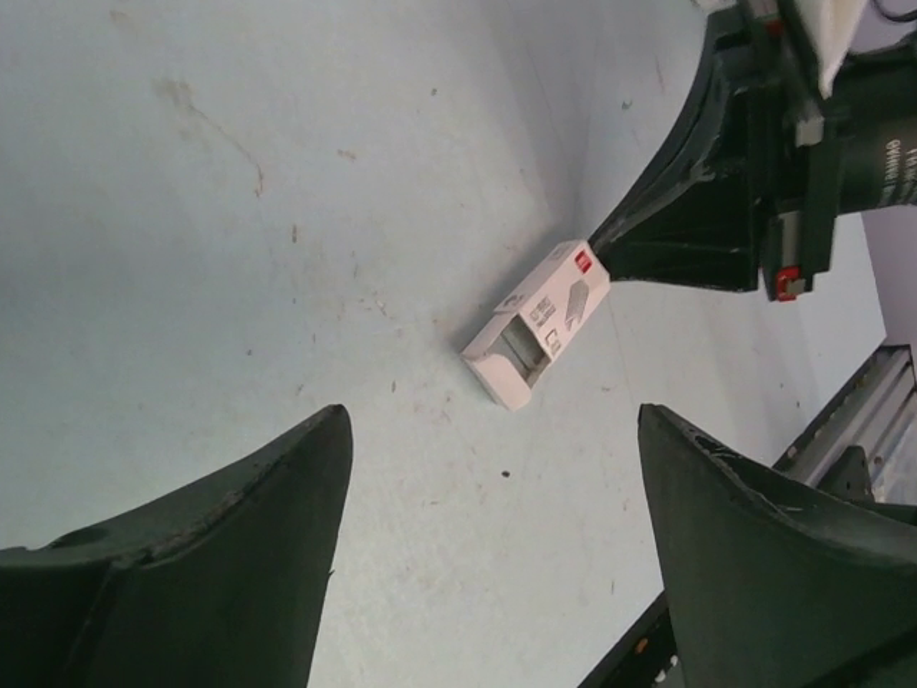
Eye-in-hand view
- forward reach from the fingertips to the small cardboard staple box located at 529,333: 8 cm
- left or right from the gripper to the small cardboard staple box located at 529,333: right
